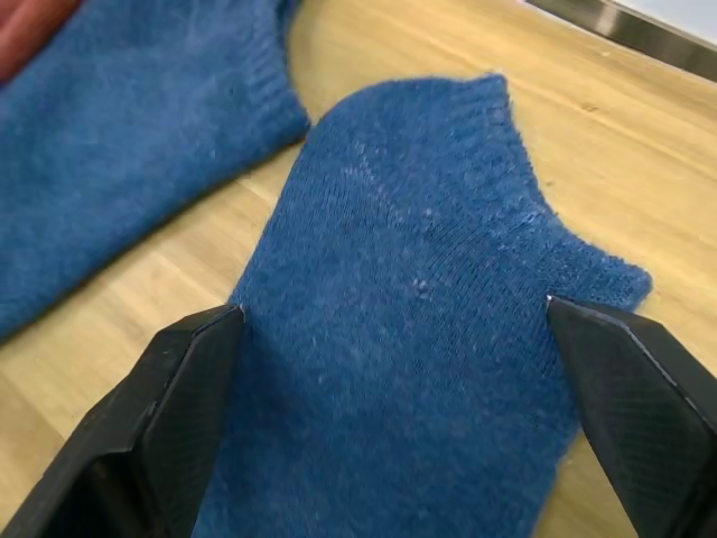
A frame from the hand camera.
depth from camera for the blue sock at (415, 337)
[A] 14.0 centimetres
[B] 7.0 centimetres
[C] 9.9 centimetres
C
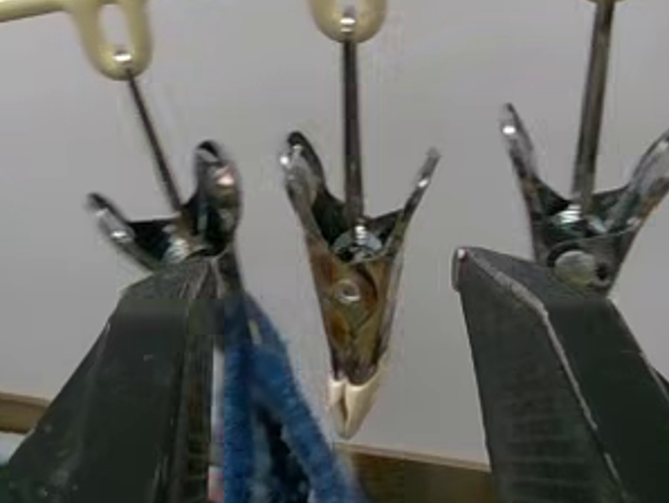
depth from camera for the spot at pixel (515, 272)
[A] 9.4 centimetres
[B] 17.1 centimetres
A
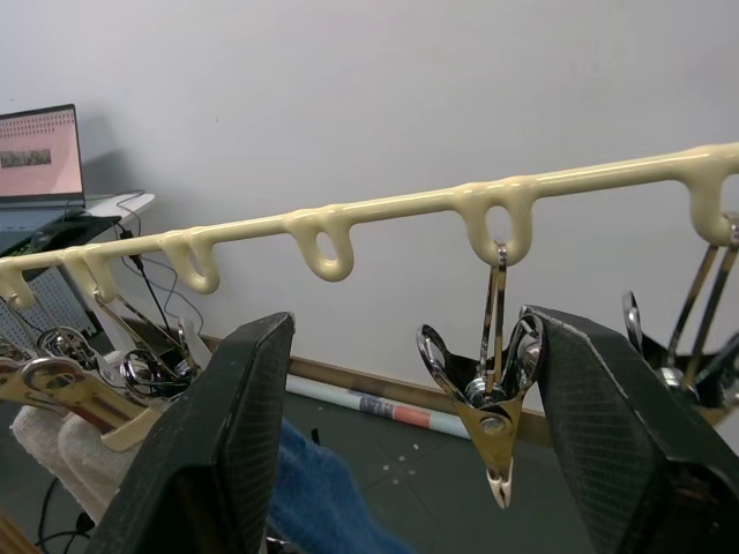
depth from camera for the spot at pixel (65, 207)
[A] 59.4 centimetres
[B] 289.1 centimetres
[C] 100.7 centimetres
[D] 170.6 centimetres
C
